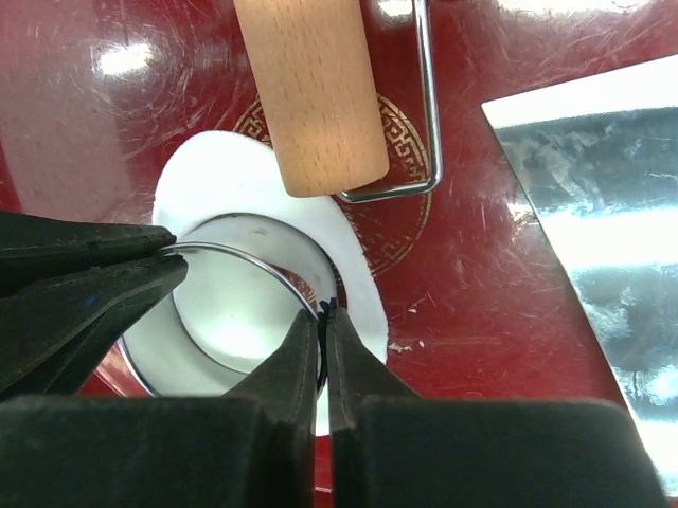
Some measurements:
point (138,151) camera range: 158 mm
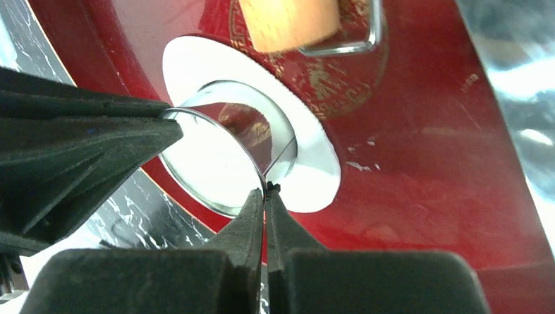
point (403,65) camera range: 111 mm
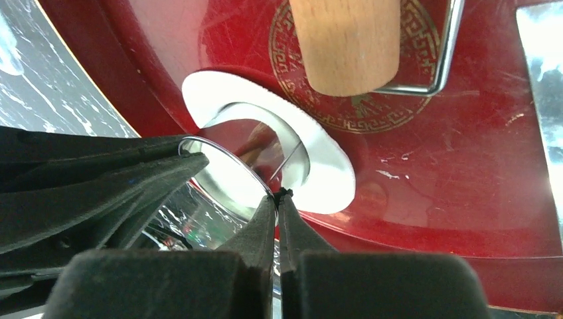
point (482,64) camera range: 93 mm
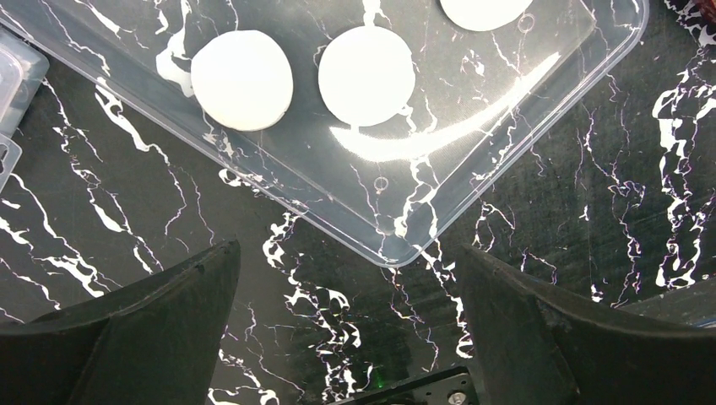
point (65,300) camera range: 304 mm
